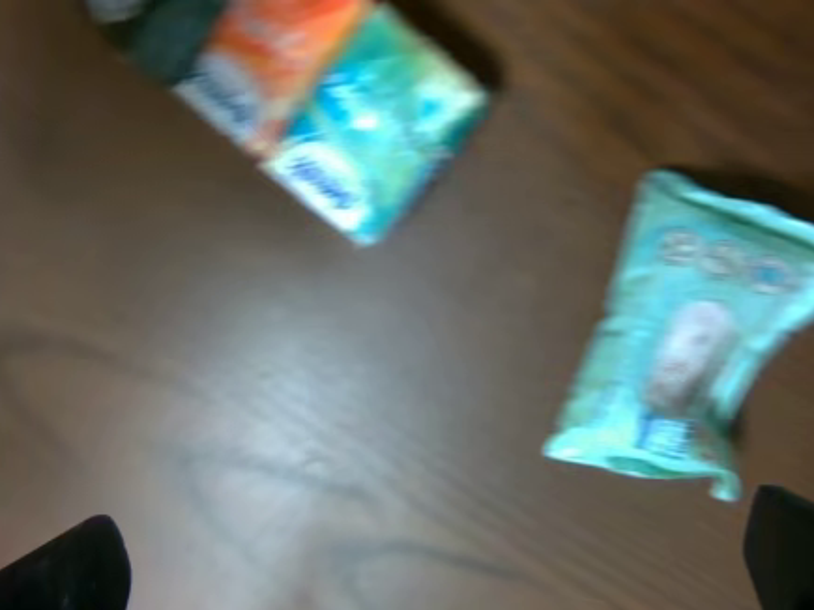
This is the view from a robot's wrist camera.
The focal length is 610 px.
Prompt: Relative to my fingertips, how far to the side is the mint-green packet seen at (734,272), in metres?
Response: Around 0.111 m right.

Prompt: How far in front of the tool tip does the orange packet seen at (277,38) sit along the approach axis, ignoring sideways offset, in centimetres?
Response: Around 17.1 cm to go.

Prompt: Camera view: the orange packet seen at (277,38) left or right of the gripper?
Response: Confirmed: left.

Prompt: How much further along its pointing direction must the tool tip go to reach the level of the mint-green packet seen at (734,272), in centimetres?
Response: Something like 13.4 cm.

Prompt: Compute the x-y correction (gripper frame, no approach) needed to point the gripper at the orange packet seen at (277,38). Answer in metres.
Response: It's 0.052 m left and 0.078 m up in the gripper's frame.

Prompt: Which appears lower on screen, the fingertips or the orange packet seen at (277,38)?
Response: In the 2D image, the fingertips appear lower than the orange packet seen at (277,38).

